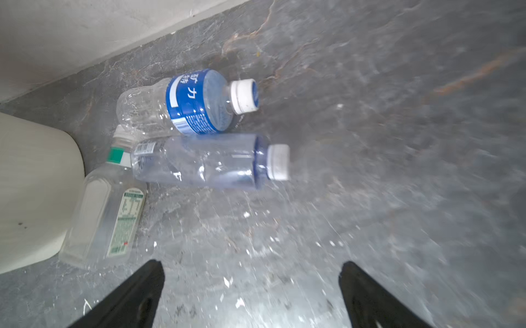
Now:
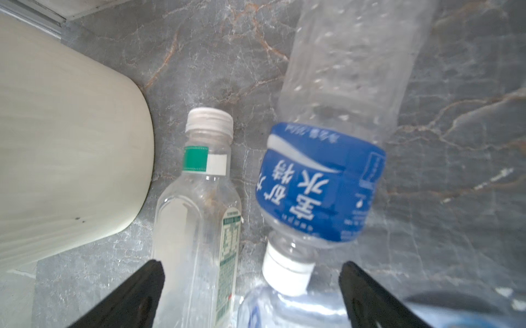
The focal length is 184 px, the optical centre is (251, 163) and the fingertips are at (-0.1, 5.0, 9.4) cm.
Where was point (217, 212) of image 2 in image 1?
[122, 188]
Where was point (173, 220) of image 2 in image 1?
[92, 192]
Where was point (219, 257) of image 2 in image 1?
[118, 214]
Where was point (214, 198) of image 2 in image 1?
[121, 179]
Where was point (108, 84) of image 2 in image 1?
[43, 132]
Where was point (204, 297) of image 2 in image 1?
[102, 239]
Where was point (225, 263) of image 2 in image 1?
[123, 219]
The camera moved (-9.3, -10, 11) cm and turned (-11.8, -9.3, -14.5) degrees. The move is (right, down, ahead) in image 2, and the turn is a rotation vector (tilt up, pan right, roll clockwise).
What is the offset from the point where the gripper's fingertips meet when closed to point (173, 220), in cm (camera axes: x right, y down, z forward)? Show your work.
In image 1: (92, 192)
Lens distortion: small
Corrected for the turn = (92, 192) rotated by (11.8, 9.3, 14.5) degrees = (139, 120)
Shift in y = 120 − 220 = -100 px
Pixels from centre = 120 − 163 = -43 px
Depth = (focal length × move down − pixels from centre × move ahead) ÷ shift = (184 × (-10) − (-43) × 11) ÷ (-100) = (-1840 − (-473)) ÷ (-100) = -1367 ÷ (-100) = 13.7 cm
Right of the camera ≈ -5.8 cm
Down from the camera ≈ 3.9 cm
Offset = (right, down, depth) − fingertips = (-5.8, 3.9, 13.7) − (-0.1, 5.0, 9.4) = (-5.7, -1.1, 4.3) cm
Between the fingers? no
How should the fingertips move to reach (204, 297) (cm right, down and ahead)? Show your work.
In image 1: (102, 239)
Lens distortion: small
Corrected for the turn = (102, 239) rotated by (11.8, 9.3, 14.5) degrees = (143, 162)
Shift in y = 162 − 297 = -135 px
Pixels from centre = 162 − 163 = -1 px
Depth = (focal length × move down − pixels from centre × move ahead) ÷ shift = (184 × (-10) − (-1) × 11) ÷ (-135) = (-1840 − (-11)) ÷ (-135) = -1829 ÷ (-135) = 13.5 cm
Right of the camera ≈ -3.5 cm
Down from the camera ≈ 9.2 cm
Offset = (right, down, depth) − fingertips = (-3.5, 9.2, 13.5) − (-0.1, 5.0, 9.4) = (-3.4, 4.2, 4.1) cm
Between the fingers? no
